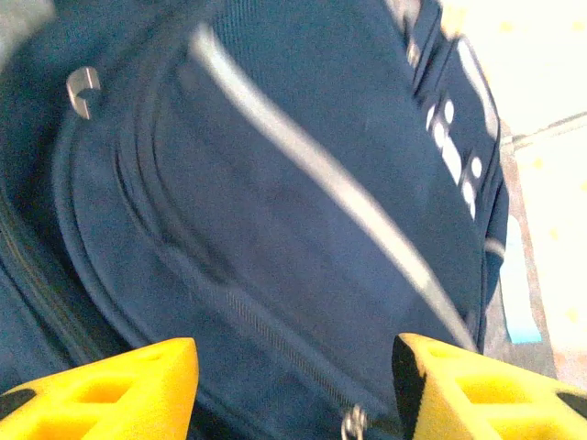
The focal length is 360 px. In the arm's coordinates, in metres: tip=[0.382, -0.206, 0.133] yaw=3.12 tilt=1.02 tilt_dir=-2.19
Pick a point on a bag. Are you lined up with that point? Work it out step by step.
Bag: pixel (275, 183)
Where the gripper would land if it went straight down: (203, 352)
Error right in the picture ≈ 0.012 m
Error up in the picture ≈ 0.060 m
Picture right, in the arm's axes = (cos(yaw), sin(yaw)) = (cos(3.12), sin(3.12)) = (-1.000, 0.022)
Picture up, in the arm's axes = (-sin(yaw), cos(yaw)) = (-0.022, -1.000)
Move = error right · picture right + error up · picture up = 0.012 · (-1.000, 0.022) + 0.060 · (-0.022, -1.000) = (-0.013, -0.060) m
Goal = tip + move = (0.382, -0.206) + (-0.013, -0.060) = (0.369, -0.266) m
Length of the move = √((-0.013)² + (-0.060)²) = 0.061 m
Lined up (within 0.02 m)? 0.061 ≥ 0.02, so no
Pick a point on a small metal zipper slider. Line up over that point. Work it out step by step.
Small metal zipper slider: pixel (351, 423)
Where the gripper would land if it went straight down: (203, 352)
Error right in the picture ≈ 0.063 m
Error up in the picture ≈ -0.029 m
Picture right, in the arm's axes = (cos(yaw), sin(yaw)) = (cos(3.12), sin(3.12)) = (-1.000, 0.022)
Picture up, in the arm's axes = (-sin(yaw), cos(yaw)) = (-0.022, -1.000)
Move = error right · picture right + error up · picture up = 0.063 · (-1.000, 0.022) + (-0.029) · (-0.022, -1.000) = (-0.062, 0.030) m
Goal = tip + move = (0.382, -0.206) + (-0.062, 0.030) = (0.320, -0.176) m
Length of the move = √((-0.062)² + 0.030²) = 0.069 m
Lined up already (within 0.02 m)? 0.069 ≥ 0.02, so no
